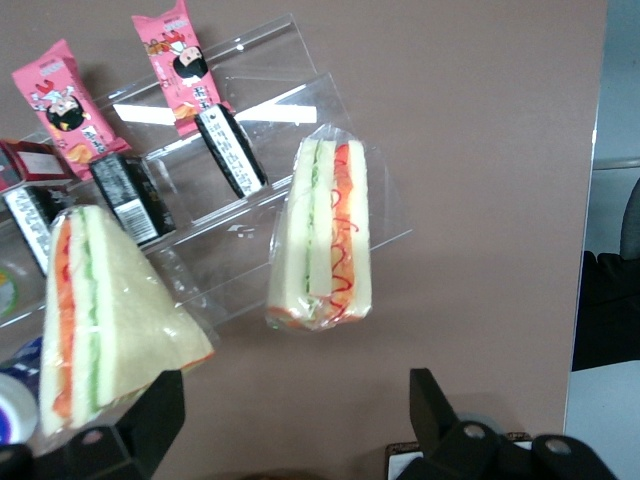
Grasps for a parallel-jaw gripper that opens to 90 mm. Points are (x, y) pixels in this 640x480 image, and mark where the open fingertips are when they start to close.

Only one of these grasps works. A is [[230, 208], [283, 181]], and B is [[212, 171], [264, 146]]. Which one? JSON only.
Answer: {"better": "B", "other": "blocked"}

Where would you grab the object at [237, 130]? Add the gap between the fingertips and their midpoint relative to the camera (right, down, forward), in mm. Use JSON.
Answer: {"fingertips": [[209, 168], [262, 141]], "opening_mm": 51, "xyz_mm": [-76, -73, 329]}

